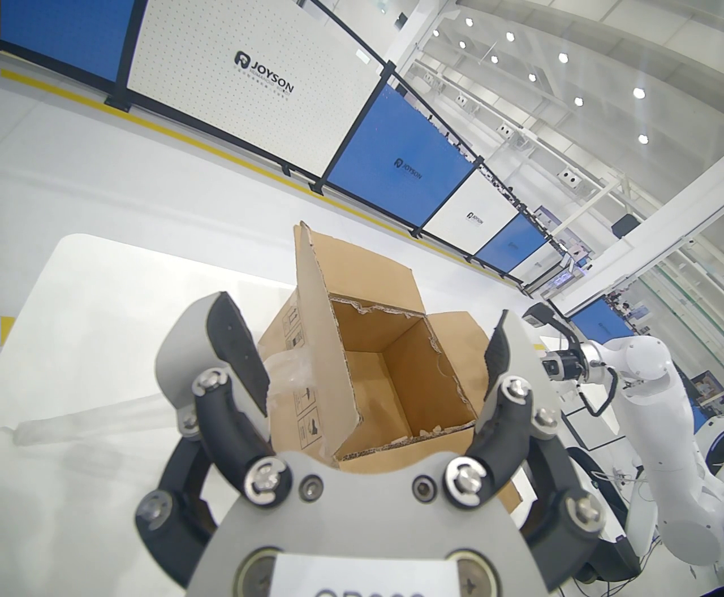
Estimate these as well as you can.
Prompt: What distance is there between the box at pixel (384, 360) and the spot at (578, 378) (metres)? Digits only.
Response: 0.380

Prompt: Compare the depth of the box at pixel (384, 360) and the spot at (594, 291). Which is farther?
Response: spot at (594, 291)

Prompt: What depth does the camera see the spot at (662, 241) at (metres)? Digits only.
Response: 4.076

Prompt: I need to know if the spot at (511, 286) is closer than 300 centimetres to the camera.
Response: no

